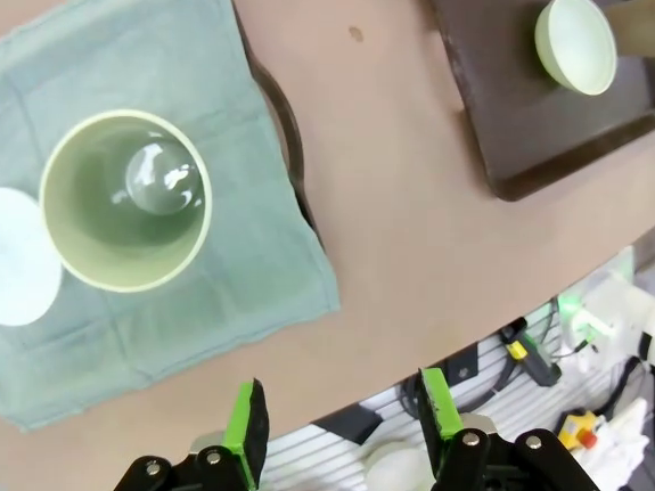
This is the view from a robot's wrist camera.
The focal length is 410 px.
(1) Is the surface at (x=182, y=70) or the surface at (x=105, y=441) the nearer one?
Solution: the surface at (x=182, y=70)
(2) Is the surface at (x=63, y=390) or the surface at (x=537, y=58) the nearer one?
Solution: the surface at (x=63, y=390)
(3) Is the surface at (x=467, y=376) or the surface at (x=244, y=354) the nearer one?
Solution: the surface at (x=244, y=354)
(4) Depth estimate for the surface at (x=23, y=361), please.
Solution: 29.5 centimeters
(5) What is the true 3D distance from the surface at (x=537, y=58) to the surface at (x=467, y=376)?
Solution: 46.8 centimeters
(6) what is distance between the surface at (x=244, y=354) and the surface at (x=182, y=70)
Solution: 27.0 centimeters
